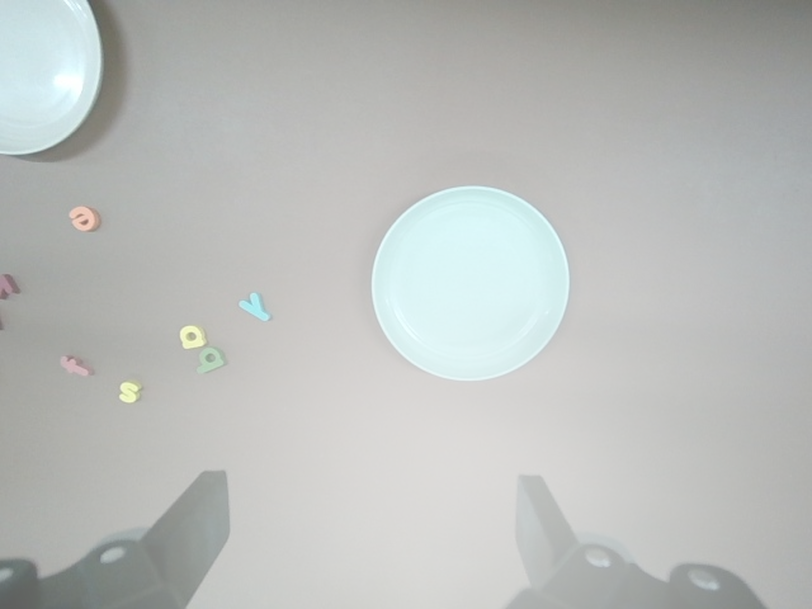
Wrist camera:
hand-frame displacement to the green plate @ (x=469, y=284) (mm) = 78 right, 41 up and 357 forward
